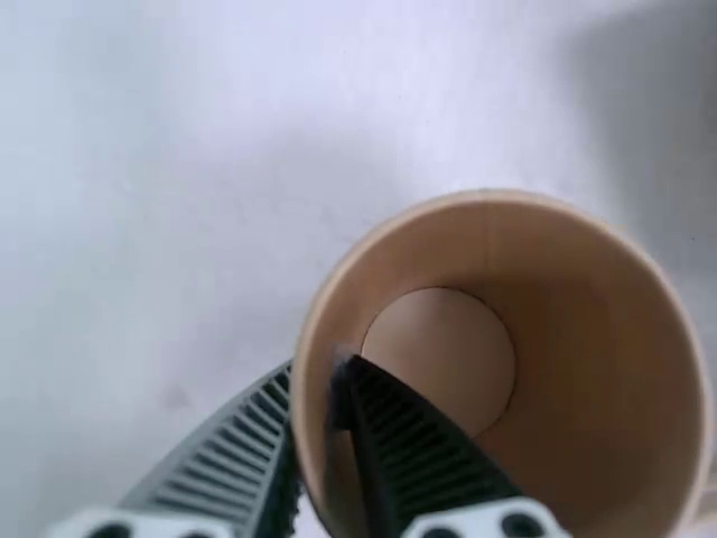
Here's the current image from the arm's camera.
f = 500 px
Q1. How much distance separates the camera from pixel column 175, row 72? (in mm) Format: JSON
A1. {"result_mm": 182}

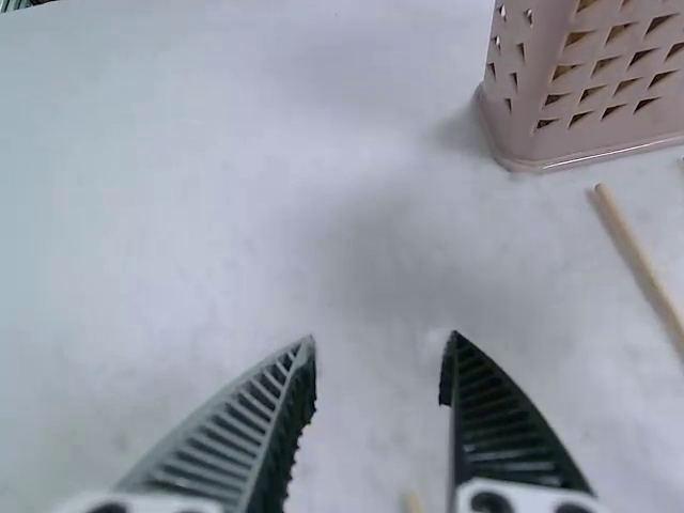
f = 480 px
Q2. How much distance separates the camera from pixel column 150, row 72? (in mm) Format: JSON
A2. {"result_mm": 325}

